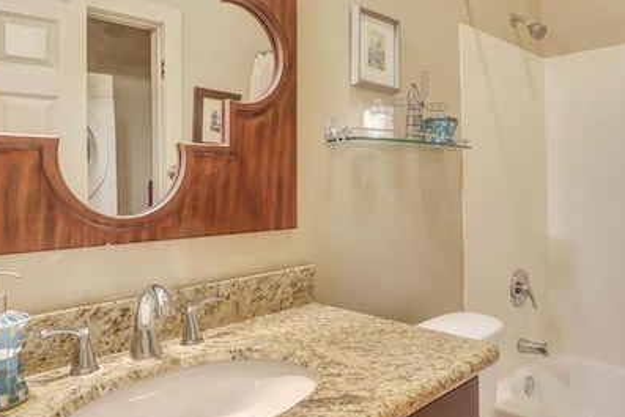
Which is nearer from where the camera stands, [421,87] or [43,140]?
[43,140]

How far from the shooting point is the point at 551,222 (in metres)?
2.22

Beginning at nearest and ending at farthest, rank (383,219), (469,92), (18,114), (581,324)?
(18,114) → (383,219) → (469,92) → (581,324)

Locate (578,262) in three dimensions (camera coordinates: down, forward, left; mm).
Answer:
(249, 2125, -1239)

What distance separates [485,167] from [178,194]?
4.10ft

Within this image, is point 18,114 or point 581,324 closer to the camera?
point 18,114

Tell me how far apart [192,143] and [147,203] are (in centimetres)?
15

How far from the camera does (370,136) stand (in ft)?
4.43

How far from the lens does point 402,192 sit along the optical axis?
1519mm

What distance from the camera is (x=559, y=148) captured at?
2.18 meters

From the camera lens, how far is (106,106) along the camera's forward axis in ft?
3.16

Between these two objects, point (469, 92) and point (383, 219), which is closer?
point (383, 219)

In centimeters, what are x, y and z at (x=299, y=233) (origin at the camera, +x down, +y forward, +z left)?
(6, 126, 3)

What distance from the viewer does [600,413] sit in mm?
1954

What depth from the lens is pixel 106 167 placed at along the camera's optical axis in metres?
0.96

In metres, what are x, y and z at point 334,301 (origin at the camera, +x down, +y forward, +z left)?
(0.25, 1.33, -0.06)

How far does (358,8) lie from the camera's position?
4.52 feet

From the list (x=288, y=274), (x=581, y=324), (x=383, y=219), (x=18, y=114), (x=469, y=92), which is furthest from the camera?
(x=581, y=324)

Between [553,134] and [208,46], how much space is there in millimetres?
1748

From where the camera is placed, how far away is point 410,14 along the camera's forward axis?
1563mm

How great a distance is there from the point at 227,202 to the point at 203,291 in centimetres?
20

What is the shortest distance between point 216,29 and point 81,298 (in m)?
0.61

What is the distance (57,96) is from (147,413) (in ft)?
1.81
